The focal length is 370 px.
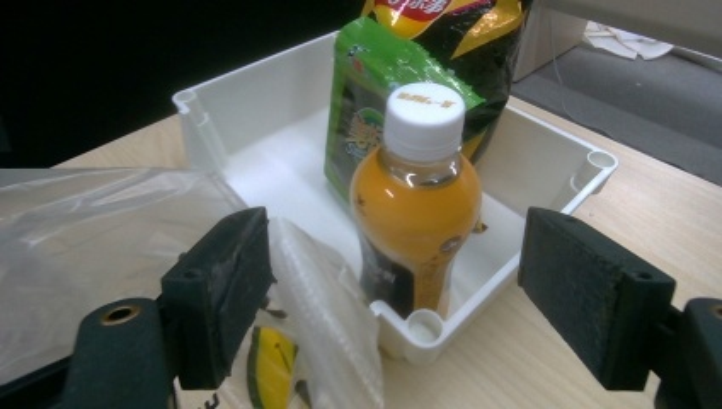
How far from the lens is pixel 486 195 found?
331 mm

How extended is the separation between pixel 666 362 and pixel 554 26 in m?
1.839

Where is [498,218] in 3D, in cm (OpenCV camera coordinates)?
(11.6, 1.2, 31.1)

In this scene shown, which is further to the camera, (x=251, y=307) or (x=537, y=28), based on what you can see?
(x=537, y=28)

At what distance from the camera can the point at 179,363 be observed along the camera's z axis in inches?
2.56

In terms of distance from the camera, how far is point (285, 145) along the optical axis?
0.388 meters

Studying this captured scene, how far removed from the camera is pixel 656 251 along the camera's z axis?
28.5cm

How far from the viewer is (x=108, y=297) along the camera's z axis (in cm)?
22.0

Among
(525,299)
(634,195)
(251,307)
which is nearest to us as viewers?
(251,307)

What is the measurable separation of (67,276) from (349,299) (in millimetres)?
169

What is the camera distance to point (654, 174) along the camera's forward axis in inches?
13.42

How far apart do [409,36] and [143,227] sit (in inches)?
7.55

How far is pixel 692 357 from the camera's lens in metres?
0.057

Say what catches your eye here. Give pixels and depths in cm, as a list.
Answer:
- plastic bag (103, 230): 19.4 cm
- bottle (418, 200): 14.9 cm
- white tray (545, 128): 26.6 cm

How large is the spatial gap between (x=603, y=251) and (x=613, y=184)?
319mm

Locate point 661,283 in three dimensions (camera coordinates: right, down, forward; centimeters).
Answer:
(5.2, 1.4, 6.4)

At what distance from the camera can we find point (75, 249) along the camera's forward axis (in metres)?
0.194

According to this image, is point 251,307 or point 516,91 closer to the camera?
point 251,307
